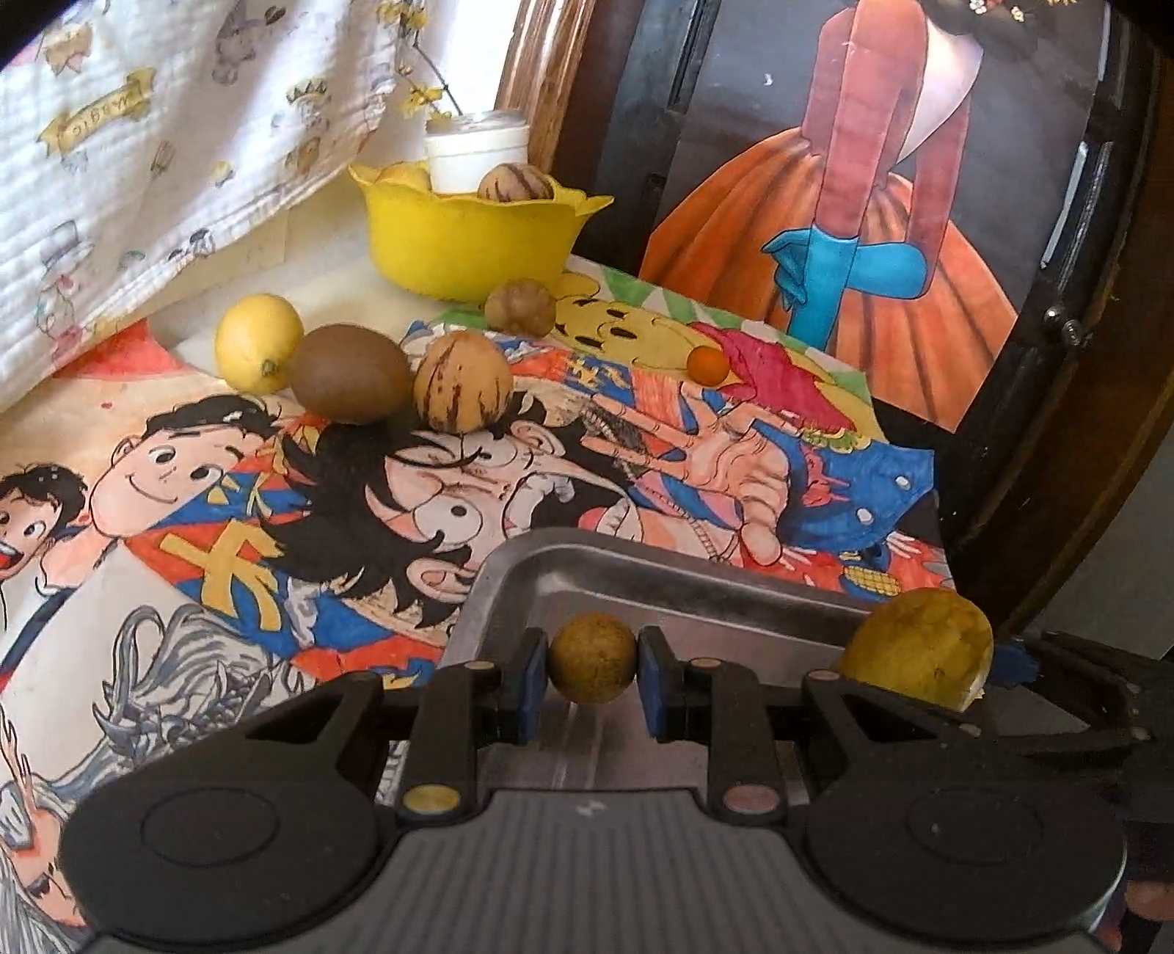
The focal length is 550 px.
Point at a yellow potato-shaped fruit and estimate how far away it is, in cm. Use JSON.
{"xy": [593, 650], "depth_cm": 13.3}
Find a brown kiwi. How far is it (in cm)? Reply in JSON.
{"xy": [348, 372], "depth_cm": 23.2}
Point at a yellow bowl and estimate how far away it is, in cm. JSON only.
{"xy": [442, 246], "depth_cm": 34.5}
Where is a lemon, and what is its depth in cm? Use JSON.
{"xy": [258, 332], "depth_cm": 22.8}
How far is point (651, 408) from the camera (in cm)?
32.2
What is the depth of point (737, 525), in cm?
26.5
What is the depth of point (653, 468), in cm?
28.9
